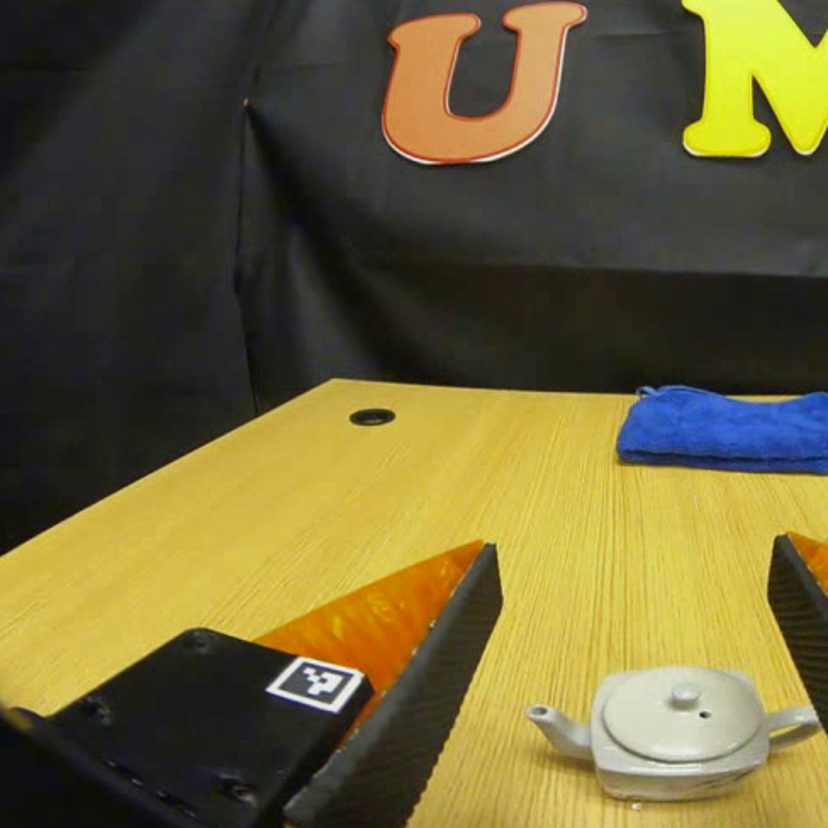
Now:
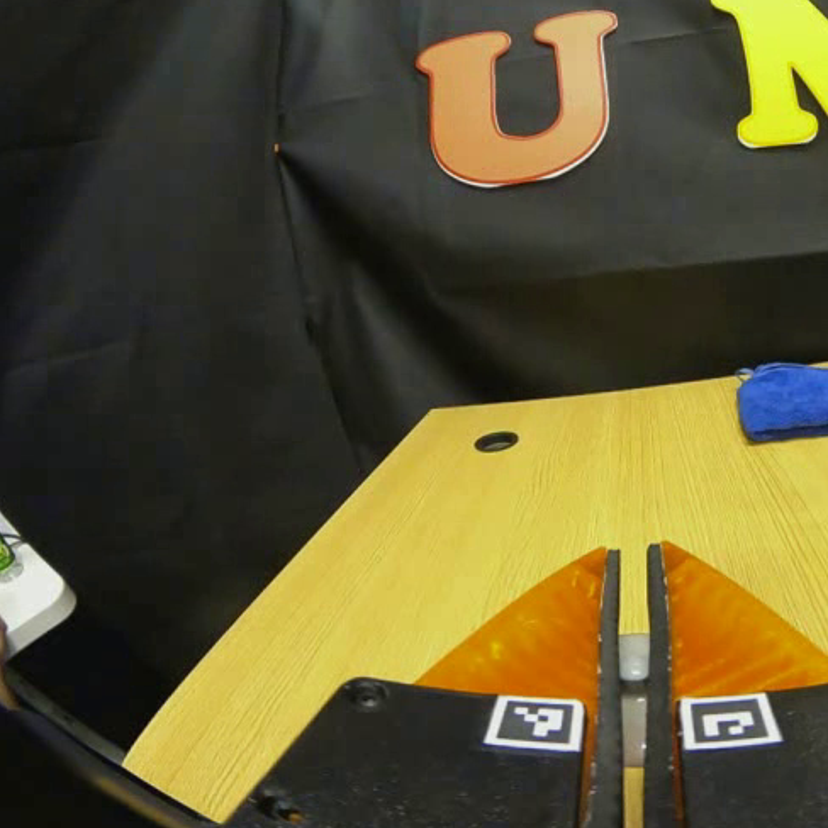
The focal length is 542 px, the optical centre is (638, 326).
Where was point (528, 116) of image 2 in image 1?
[478, 98]
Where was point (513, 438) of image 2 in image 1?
[388, 417]
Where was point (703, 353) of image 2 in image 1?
[610, 364]
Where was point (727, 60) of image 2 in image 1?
[687, 62]
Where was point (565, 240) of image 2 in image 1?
[489, 227]
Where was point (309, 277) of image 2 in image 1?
[247, 233]
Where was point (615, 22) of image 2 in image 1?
[584, 15]
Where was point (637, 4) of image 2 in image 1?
out of view
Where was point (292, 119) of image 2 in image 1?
[266, 76]
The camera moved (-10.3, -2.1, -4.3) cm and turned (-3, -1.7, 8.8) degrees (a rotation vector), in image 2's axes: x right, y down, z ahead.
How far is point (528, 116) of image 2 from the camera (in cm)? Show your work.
In image 1: (478, 98)
Lens distortion: too large to triangulate
Depth ~ 72.6 cm
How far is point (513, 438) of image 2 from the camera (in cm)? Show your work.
In image 1: (388, 417)
Lens distortion: too large to triangulate
Depth ~ 62.1 cm
